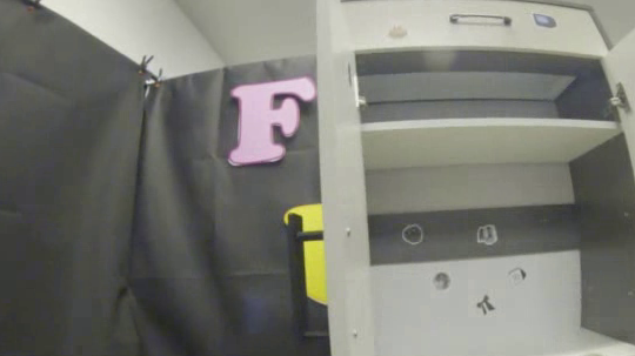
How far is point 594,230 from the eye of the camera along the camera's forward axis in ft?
2.14

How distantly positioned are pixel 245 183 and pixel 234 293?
14.85 inches

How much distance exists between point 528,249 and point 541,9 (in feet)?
2.01

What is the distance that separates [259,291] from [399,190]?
53.5 centimetres

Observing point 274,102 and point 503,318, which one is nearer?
point 503,318

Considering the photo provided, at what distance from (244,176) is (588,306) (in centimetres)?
104.0

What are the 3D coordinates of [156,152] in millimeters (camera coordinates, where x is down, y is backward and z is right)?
(-115, -1186, -537)

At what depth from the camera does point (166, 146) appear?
3.933 feet

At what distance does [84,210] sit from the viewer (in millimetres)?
903

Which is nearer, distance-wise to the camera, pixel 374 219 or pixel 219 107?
pixel 374 219

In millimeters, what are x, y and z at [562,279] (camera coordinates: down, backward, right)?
(250, -719, 578)

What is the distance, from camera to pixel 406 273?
78.4 cm

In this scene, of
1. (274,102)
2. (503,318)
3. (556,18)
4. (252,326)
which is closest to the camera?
(556,18)

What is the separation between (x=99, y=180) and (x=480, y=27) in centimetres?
105.8

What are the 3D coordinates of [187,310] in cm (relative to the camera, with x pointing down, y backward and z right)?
(43.8, -102.3, -40.3)

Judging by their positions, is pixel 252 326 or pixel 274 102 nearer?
pixel 252 326

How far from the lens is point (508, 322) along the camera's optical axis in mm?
720

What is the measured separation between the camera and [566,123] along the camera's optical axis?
0.55 meters

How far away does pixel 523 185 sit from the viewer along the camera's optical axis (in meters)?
0.80

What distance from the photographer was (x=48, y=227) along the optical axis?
0.77m

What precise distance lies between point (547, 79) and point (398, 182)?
17.32 inches

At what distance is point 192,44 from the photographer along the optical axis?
241.9 cm

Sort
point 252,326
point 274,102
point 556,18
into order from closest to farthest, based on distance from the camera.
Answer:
point 556,18, point 252,326, point 274,102
